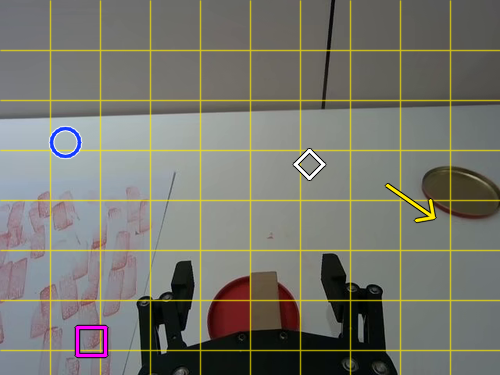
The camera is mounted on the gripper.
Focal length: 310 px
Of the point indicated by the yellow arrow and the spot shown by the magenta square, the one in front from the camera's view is the spot shown by the magenta square.
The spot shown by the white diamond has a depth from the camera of 34.6 cm.
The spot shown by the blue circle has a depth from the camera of 39.9 cm.
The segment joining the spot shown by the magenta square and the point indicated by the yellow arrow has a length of 31.6 cm.
